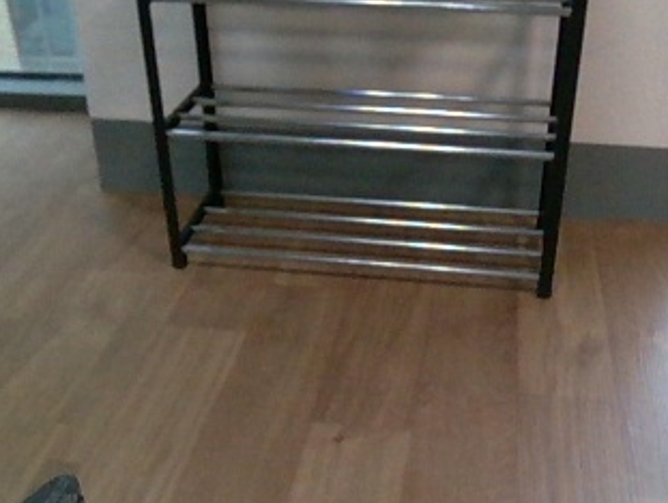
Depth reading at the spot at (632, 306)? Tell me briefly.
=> It's roughly 104.7 centimeters from the lens.
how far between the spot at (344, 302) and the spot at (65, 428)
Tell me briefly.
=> I'd say 36.6 centimeters.
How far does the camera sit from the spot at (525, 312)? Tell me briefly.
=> It's roughly 104.1 centimeters from the lens.
